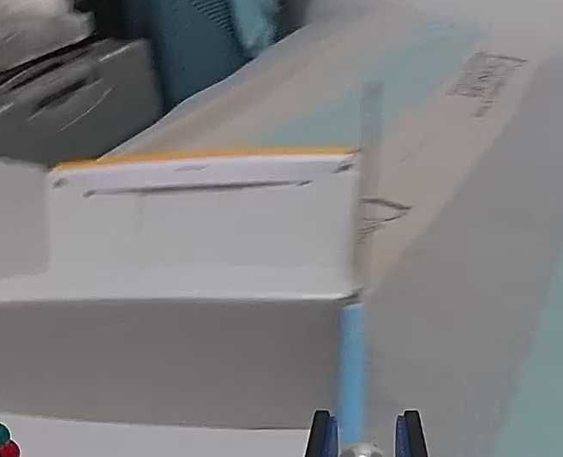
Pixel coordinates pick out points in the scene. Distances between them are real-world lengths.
- Could you work out the distance between the point at x=346, y=229 and the point at x=55, y=235? Tell me briefly.
- Just about 0.322 metres.
- Could you work out the distance between the point at x=36, y=5 and the point at x=104, y=391? Tell me briefly.
- Just about 0.769 metres.
- Could you work out the distance between the point at x=258, y=8 and the point at x=23, y=408? Tell me briefly.
- Just about 1.049 metres.
- does the point at x=55, y=235 exceed 0.32 metres in distance from the camera
- yes
- distance from camera to the point at x=346, y=229? Tell me briefly.
- Close to 0.513 metres.
- Which one is more in the foreground, the point at x=36, y=5 or the point at x=104, y=391? Answer in a sentence.
- The point at x=104, y=391 is the nearer one.
